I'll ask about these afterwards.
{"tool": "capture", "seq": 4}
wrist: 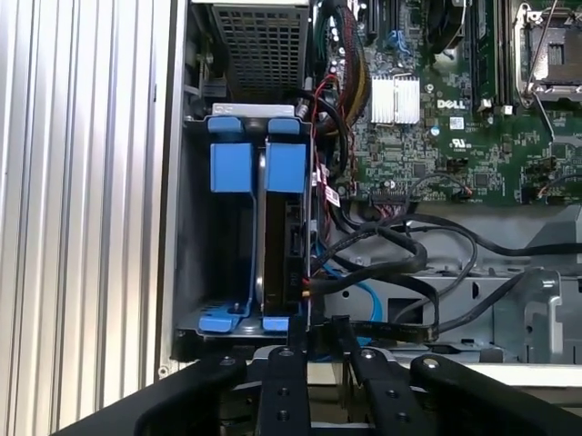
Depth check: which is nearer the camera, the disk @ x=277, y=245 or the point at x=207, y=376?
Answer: point at x=207, y=376
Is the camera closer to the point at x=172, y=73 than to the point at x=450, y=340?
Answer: Yes.
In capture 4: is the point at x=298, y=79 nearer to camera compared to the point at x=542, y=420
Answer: No.
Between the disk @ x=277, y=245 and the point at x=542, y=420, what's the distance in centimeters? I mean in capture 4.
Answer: 13.9
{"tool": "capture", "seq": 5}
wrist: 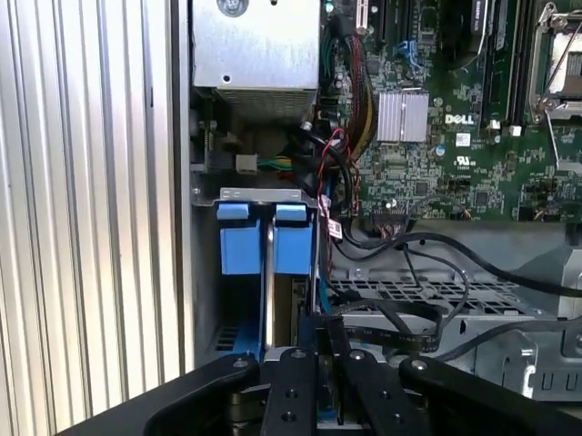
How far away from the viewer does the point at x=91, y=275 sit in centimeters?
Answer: 35.6
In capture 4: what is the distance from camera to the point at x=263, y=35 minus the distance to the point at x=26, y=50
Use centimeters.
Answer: -13.8
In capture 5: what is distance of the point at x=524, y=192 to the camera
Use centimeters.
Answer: 34.1
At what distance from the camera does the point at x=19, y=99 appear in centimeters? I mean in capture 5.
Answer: 33.5
